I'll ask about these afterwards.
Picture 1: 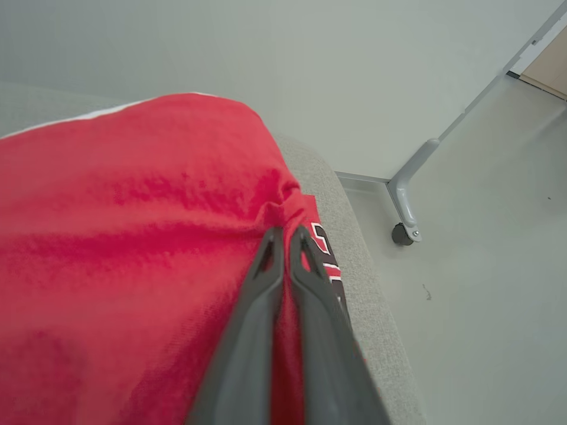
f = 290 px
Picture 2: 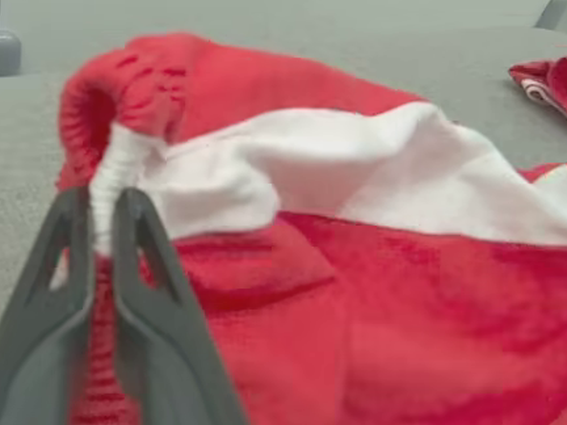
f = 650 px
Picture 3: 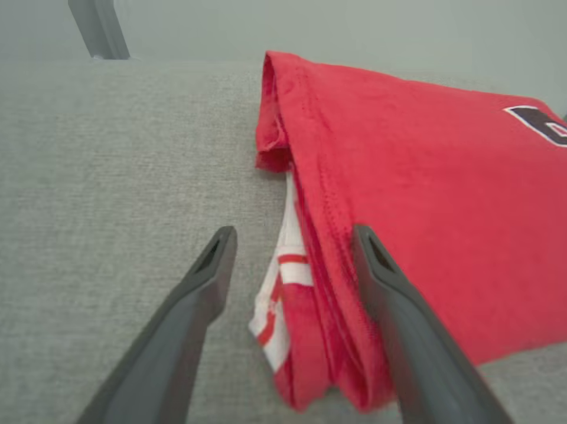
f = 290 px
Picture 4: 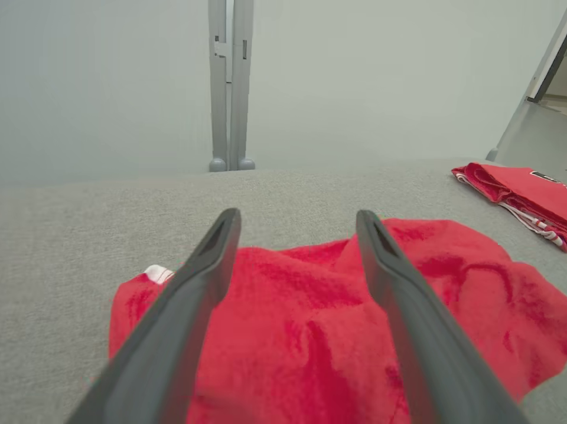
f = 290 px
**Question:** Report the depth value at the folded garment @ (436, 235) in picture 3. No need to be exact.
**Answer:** 0.12 meters

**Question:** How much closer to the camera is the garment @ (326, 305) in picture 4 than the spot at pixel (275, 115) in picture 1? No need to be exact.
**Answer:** 0.41 meters

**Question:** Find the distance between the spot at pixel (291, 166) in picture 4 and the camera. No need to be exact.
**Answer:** 0.77 meters

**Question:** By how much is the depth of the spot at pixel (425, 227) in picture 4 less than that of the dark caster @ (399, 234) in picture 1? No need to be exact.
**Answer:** 0.56 meters

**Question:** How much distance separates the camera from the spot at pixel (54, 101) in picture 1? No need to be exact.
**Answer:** 0.24 meters

